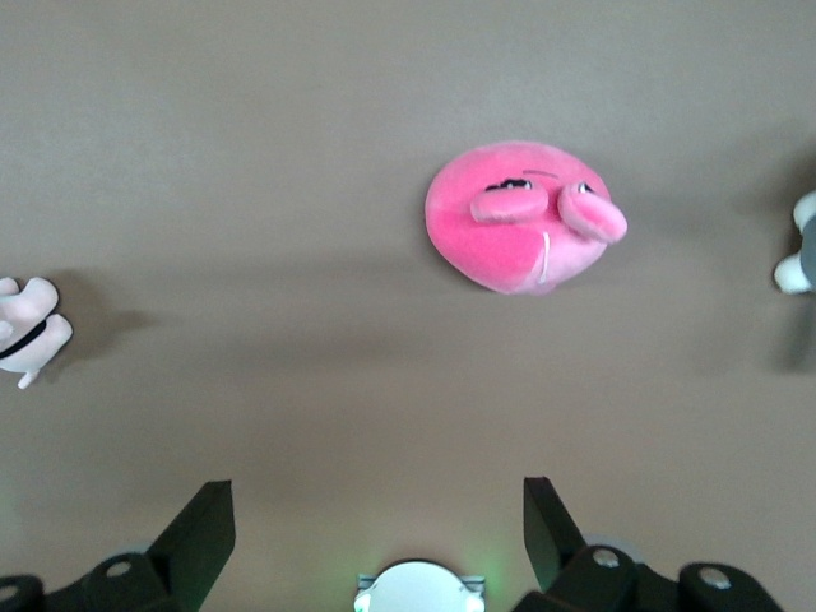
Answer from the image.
Need to know: does aligning with the pink toy seen at (519, 213) require a leftward move of the jaws? Format: JSON
Answer: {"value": false}
What distance separates the pink toy seen at (519, 213) from the camera, in centimetres? Format: JSON
Answer: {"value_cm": 41}
